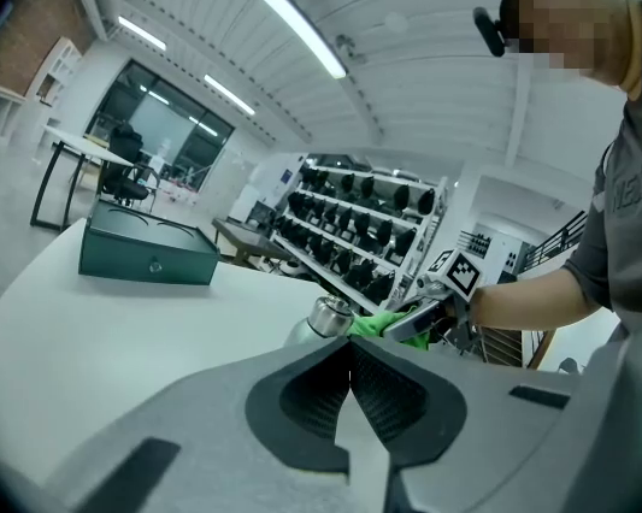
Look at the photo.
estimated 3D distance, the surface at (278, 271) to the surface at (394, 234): 1.61 m
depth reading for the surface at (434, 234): 1.76 m
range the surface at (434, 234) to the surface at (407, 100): 1.64 m
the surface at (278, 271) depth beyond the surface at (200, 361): 2.34 m
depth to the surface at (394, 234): 1.70 m
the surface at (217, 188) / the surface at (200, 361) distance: 5.00 m
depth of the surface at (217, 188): 4.14 m
